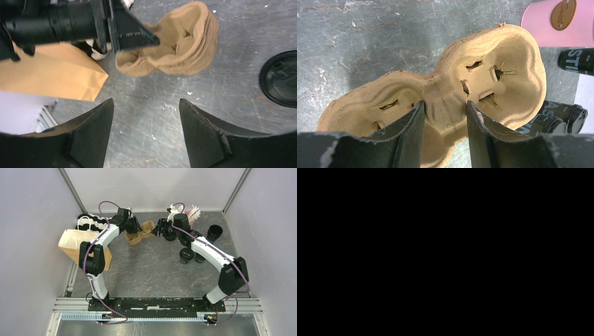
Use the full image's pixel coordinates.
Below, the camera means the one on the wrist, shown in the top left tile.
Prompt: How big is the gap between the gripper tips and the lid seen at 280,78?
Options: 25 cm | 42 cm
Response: 25 cm

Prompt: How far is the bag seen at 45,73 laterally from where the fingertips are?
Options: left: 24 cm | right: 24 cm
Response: left: 24 cm

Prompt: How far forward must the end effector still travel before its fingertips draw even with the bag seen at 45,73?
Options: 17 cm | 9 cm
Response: 17 cm

